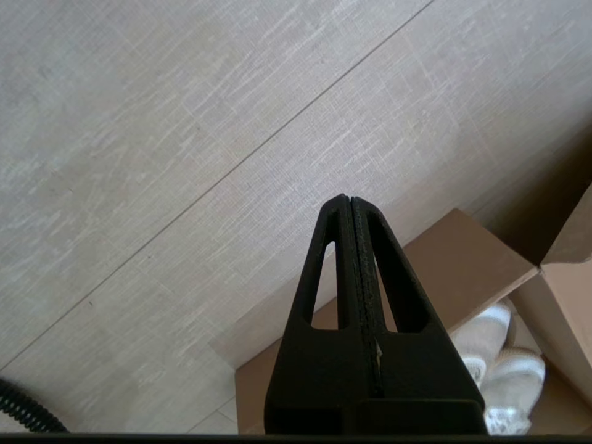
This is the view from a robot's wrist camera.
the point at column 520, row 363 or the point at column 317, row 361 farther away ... The point at column 520, row 363.
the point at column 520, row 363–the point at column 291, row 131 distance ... 34.8 centimetres.
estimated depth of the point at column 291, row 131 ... 34.2 centimetres.
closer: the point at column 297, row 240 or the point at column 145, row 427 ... The point at column 297, row 240.
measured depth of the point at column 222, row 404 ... 45.8 centimetres.
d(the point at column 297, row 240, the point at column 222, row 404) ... 22.1 centimetres.
